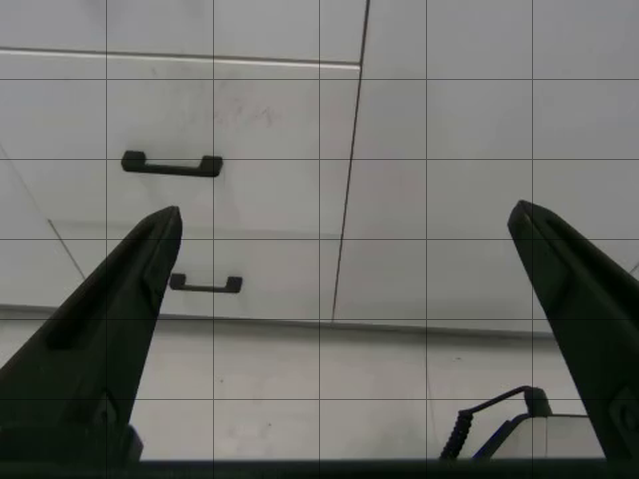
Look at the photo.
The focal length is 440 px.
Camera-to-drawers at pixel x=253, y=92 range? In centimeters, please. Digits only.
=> 40.2
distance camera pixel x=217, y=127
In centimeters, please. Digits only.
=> 43.2
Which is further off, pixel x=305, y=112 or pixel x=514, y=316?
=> pixel x=514, y=316
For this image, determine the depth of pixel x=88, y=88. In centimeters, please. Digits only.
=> 40.9
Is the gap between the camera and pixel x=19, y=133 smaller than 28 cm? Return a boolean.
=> false
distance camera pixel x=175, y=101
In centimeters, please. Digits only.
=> 41.3
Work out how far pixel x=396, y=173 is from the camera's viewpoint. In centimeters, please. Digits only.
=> 46.6
